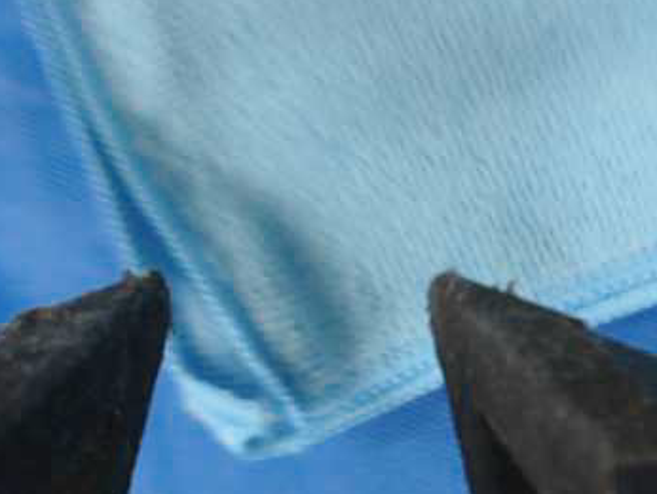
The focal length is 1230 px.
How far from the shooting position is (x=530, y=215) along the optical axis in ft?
0.740

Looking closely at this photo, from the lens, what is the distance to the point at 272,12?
0.230 metres

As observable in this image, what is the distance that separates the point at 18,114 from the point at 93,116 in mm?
24

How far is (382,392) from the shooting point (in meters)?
0.227

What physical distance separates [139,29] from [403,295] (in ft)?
0.233

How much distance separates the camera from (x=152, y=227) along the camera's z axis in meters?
0.233

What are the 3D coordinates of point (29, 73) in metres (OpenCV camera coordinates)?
(-0.061, -0.035, 0.251)

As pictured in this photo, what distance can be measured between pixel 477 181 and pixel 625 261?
30 millimetres

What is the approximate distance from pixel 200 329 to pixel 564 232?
6.9cm

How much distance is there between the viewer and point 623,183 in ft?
0.728

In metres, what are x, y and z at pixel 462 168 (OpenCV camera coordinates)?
(0.025, -0.014, 0.227)

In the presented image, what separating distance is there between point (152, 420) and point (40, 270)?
38 millimetres

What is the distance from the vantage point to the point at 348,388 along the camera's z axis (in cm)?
22.7

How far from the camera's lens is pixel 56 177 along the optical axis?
0.250 meters

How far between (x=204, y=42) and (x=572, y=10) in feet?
0.224

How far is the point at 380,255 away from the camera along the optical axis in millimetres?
230

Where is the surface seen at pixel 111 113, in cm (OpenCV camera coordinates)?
(-4.2, -2.6, 23.5)

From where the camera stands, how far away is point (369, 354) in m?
0.229
